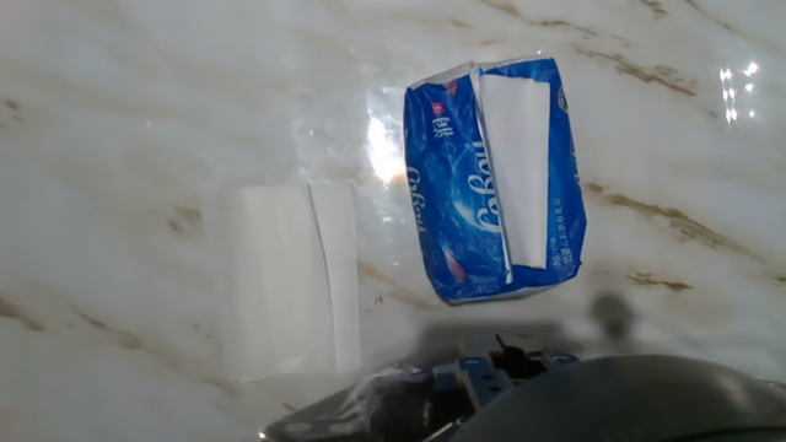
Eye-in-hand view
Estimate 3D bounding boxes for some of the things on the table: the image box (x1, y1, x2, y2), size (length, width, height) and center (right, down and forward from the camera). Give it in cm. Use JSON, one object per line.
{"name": "blue tissue pack", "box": [404, 58, 586, 304], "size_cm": [14.7, 10.6, 4.4], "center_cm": [6.5, -2.5, 36.8]}

